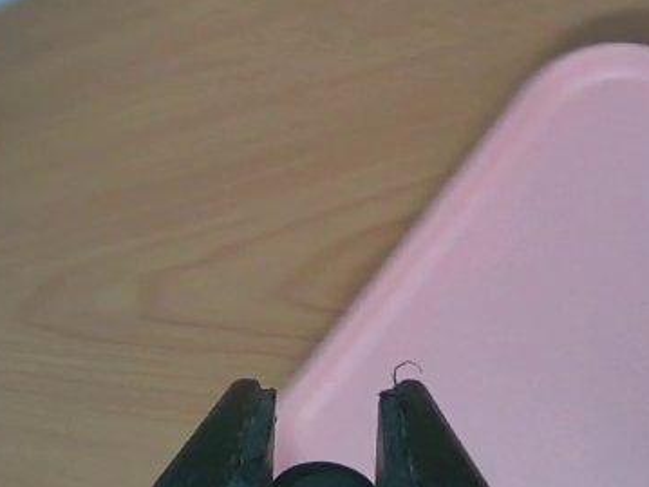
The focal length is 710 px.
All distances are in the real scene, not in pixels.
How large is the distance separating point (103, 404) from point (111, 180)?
0.383ft

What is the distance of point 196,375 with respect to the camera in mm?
338

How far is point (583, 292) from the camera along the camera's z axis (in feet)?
0.773

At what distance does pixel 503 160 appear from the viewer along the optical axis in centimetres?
25.0

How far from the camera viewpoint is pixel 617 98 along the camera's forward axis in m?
0.230

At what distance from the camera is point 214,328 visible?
332 mm

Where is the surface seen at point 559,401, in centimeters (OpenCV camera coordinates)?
(7.8, 5.1, 23.9)

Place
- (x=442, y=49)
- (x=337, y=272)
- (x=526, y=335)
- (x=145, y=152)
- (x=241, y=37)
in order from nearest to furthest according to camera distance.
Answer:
(x=526, y=335), (x=442, y=49), (x=337, y=272), (x=241, y=37), (x=145, y=152)

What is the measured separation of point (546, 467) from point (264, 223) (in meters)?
0.151

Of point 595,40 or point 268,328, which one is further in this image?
point 268,328

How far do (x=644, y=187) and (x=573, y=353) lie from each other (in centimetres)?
5.9

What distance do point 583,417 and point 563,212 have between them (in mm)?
66

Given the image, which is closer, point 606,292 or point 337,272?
point 606,292

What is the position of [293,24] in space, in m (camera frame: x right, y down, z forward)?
(-0.014, -0.099, 0.313)

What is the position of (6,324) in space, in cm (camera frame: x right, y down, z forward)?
(-19.1, 4.8, 43.0)

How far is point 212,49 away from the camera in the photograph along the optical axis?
0.342m

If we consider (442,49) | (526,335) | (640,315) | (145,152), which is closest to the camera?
(640,315)

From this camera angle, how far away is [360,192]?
0.950 ft

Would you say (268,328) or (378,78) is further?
(268,328)

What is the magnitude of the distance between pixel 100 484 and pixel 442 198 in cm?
23.9

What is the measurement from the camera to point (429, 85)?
0.897ft

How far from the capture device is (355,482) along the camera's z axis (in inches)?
3.71

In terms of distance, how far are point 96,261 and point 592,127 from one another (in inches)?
10.42
